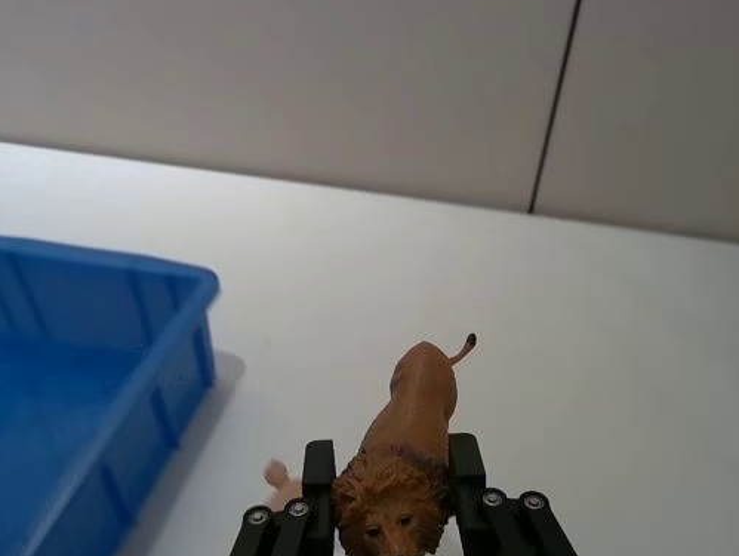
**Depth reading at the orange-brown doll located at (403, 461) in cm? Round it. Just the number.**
16

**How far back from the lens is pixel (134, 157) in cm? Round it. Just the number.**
59

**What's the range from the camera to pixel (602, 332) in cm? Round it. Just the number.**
40

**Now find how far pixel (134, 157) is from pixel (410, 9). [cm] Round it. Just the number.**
31

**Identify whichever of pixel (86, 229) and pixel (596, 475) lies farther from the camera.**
pixel (86, 229)

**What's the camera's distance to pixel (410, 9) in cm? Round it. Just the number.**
46

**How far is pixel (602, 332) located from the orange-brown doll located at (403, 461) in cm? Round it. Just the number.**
29

